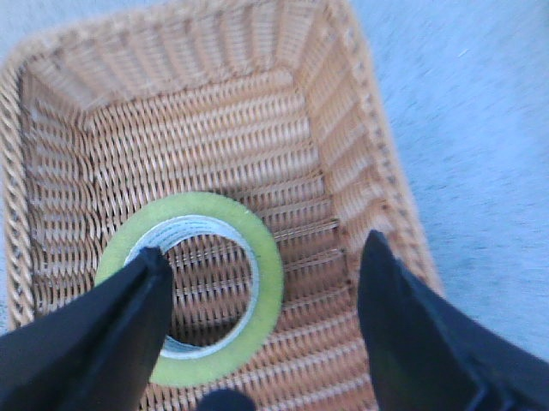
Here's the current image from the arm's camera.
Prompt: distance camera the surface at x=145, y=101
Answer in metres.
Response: About 0.340 m.

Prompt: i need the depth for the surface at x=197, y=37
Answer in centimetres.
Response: 30.3 cm from the camera.

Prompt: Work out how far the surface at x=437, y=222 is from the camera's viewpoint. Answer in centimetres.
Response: Maybe 32.1 cm.

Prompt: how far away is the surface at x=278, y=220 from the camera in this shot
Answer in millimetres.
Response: Depth: 309 mm.

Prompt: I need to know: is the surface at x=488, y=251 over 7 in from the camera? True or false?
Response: True.

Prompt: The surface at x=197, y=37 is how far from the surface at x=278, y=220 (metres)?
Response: They're about 0.144 m apart.

